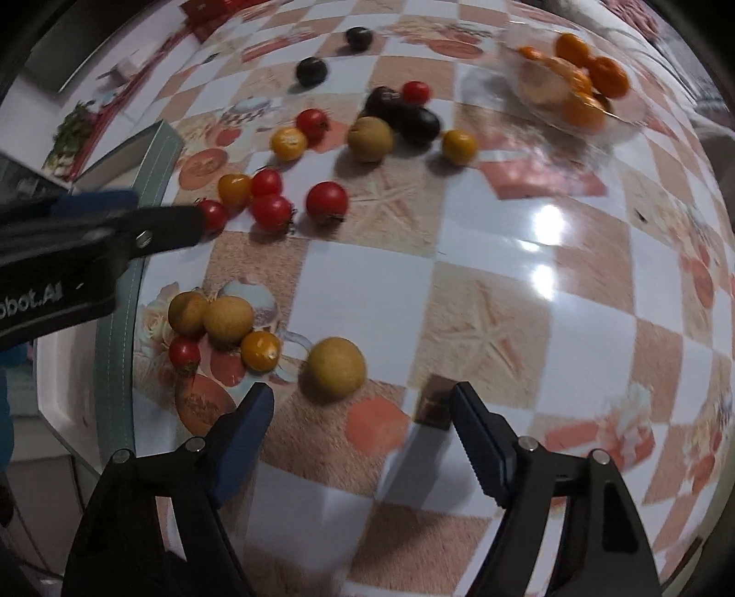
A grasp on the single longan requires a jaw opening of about 2.6 centimeters.
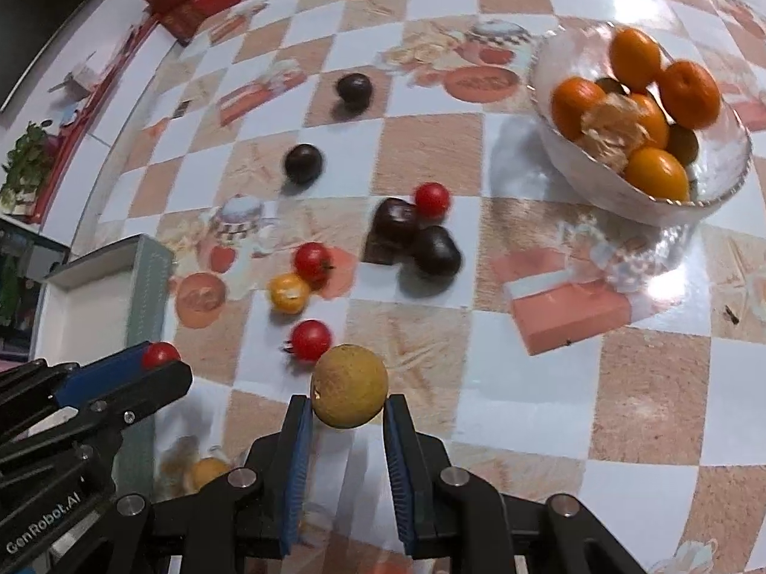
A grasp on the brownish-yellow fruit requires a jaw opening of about 2.5 centimeters.
